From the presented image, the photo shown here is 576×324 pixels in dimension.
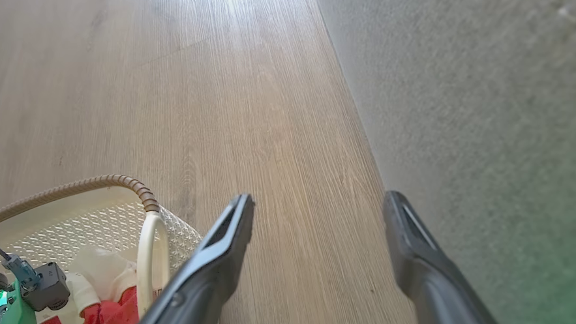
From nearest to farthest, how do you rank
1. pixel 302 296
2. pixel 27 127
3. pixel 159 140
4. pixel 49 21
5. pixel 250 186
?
pixel 302 296 < pixel 250 186 < pixel 159 140 < pixel 27 127 < pixel 49 21

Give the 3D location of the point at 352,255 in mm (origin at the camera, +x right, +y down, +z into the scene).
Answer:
(76, 109, 378)

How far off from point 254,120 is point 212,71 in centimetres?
14.2

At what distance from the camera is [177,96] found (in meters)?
0.56

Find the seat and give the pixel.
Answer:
(517, 78)

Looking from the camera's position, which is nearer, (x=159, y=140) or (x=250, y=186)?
(x=250, y=186)

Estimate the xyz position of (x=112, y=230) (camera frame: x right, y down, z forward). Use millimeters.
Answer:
(-193, 76, 375)

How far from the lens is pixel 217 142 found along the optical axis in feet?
1.64

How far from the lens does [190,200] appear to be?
471 millimetres

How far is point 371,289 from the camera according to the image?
0.36 meters

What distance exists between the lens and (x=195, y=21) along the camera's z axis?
642mm

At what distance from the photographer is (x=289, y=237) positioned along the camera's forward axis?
408mm

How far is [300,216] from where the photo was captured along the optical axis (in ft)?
1.36

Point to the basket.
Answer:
(93, 184)

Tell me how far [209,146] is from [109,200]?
0.18 meters

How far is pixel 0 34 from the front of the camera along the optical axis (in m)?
0.89

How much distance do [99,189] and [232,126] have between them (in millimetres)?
212

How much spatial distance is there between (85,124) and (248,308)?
461mm

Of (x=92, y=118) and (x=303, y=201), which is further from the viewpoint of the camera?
(x=92, y=118)
